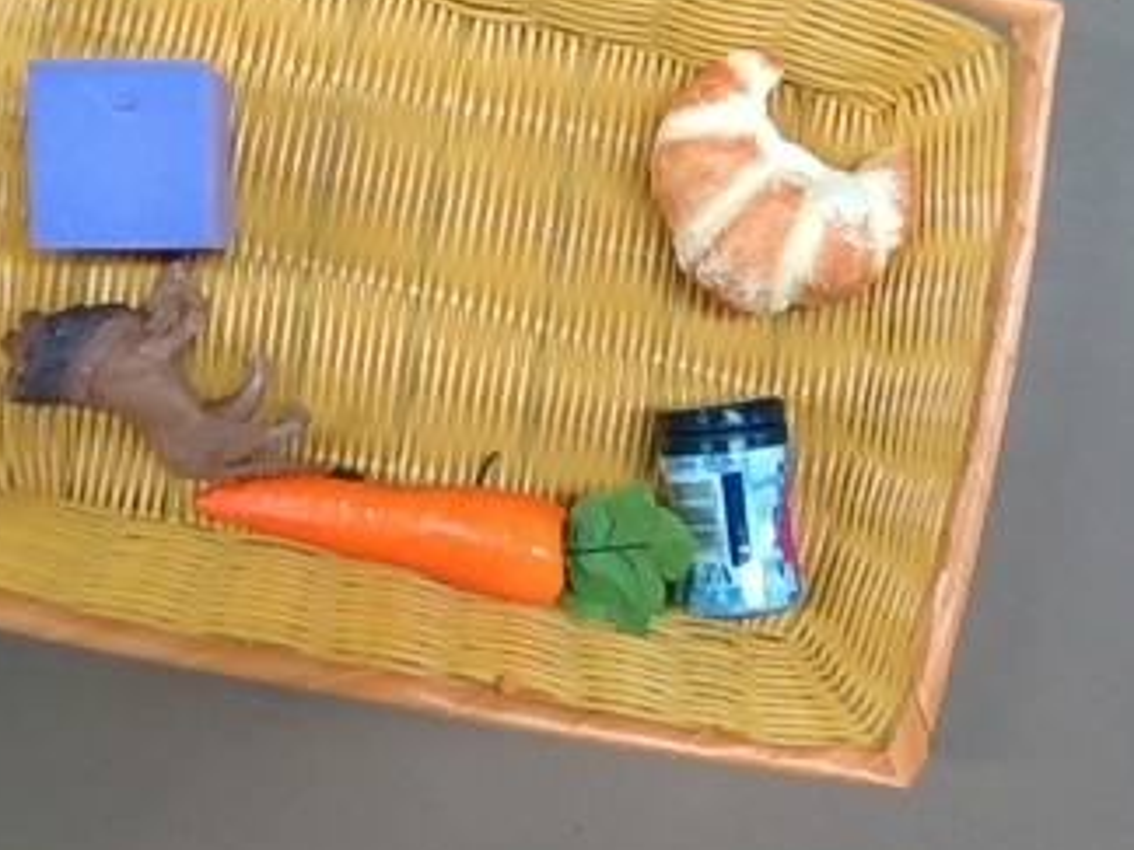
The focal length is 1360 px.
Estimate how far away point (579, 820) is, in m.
0.549
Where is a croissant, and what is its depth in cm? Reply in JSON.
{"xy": [782, 232], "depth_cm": 48.4}
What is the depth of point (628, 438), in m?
0.536
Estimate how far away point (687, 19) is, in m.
0.497
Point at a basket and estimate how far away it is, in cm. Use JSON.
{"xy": [456, 40], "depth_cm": 51.7}
